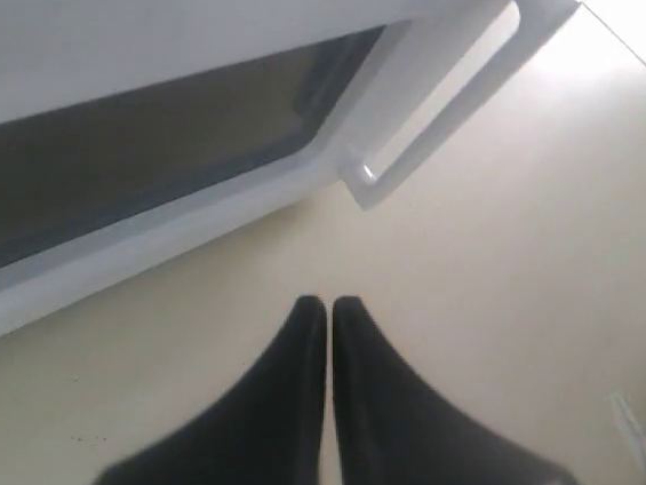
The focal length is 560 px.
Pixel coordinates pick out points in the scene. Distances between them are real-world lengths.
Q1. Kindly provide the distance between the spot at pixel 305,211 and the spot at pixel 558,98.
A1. about 33.0 centimeters

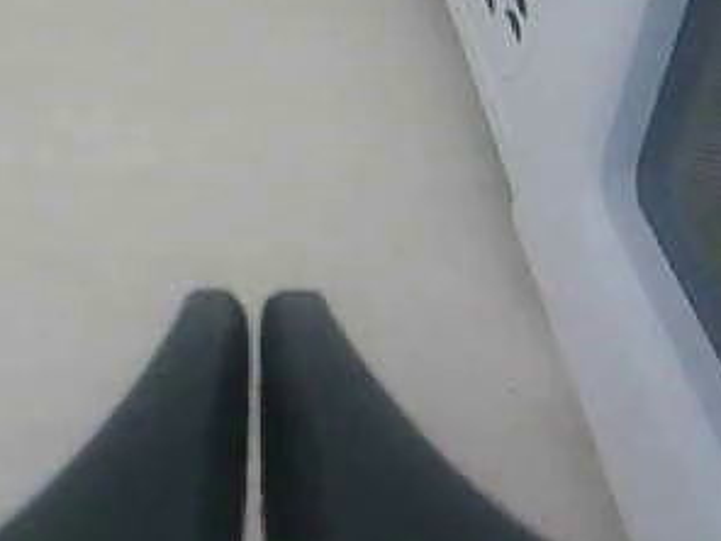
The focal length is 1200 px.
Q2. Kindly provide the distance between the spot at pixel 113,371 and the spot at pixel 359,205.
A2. about 12.8 centimeters

